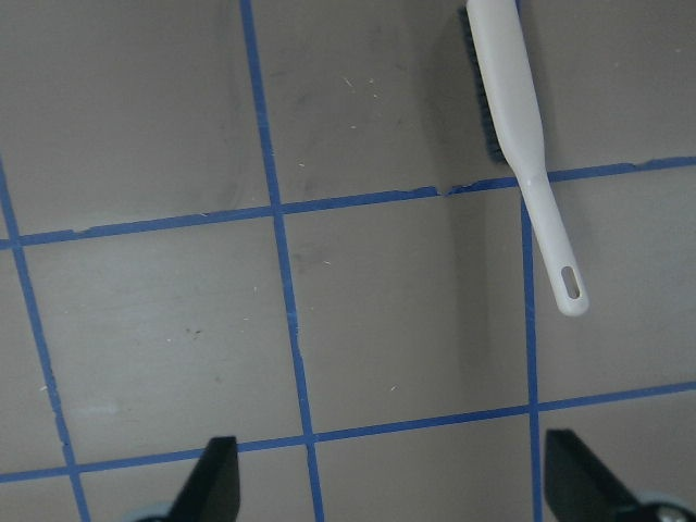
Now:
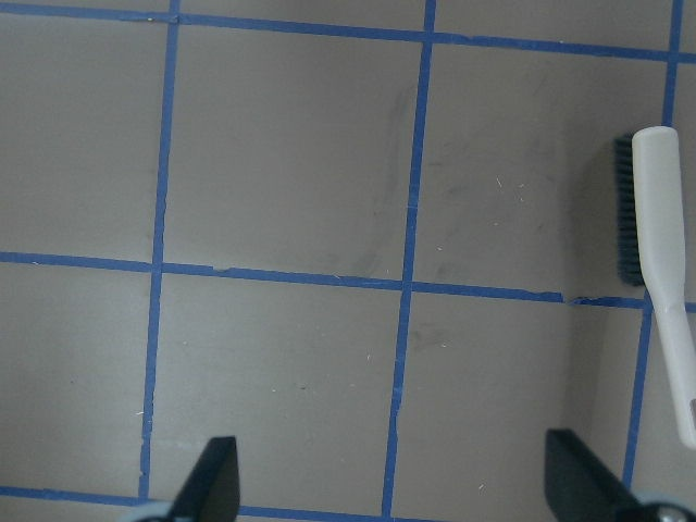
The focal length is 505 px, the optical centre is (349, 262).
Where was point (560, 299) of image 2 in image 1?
[435, 193]
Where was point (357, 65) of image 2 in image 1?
out of view
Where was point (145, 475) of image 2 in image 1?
[66, 445]
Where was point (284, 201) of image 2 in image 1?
[127, 147]
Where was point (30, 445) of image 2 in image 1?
out of view
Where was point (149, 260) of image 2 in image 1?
[5, 236]
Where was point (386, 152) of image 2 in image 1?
[222, 72]
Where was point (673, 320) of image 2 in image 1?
[537, 191]
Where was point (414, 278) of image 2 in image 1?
[283, 201]
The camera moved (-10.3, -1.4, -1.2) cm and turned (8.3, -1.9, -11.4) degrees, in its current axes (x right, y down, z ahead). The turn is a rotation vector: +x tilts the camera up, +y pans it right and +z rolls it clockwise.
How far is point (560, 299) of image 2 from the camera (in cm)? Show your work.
Match in image 1: (435, 193)
Lens distortion: small
Corrected for the turn = (435, 193) rotated by (-8.3, 1.9, 11.4) degrees = (456, 286)
Parallax in x = 456 - 560 = -104 px
Pixels from centre = 456 - 349 = 107 px
Depth = (focal length * move right - pixels from centre * move ahead) / parallax = (505 * (-10.3) - 107 * (-1.2)) / (-104) = (-5201.5 - (-128.4)) / (-104) = -5073.1 / (-104) = 48.8 cm
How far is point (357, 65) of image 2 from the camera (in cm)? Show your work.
Match in image 1: out of view, so can't triangulate
Depth ≈ 47.5 cm
